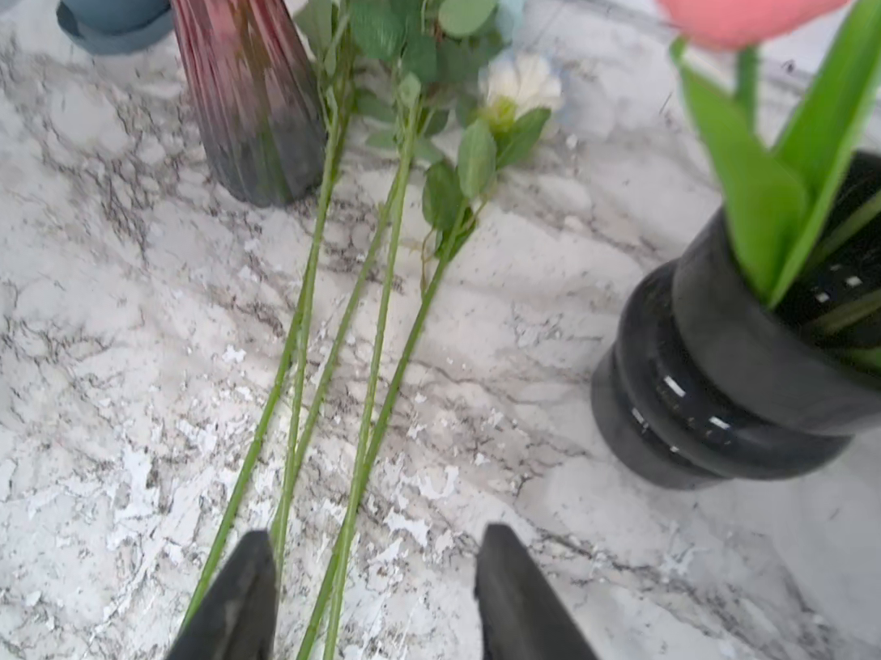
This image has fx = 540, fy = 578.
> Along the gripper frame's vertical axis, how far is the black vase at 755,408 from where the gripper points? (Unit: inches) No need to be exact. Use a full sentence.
The gripper's vertical error to the black vase at 755,408, expressed in its own frame, is 2 inches down.
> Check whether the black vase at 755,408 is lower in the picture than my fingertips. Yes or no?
No.
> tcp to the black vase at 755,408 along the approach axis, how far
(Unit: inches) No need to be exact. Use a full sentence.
The axial distance from the jaws to the black vase at 755,408 is 4 inches.
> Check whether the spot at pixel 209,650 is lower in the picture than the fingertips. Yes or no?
Yes.
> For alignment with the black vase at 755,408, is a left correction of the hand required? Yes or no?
No.
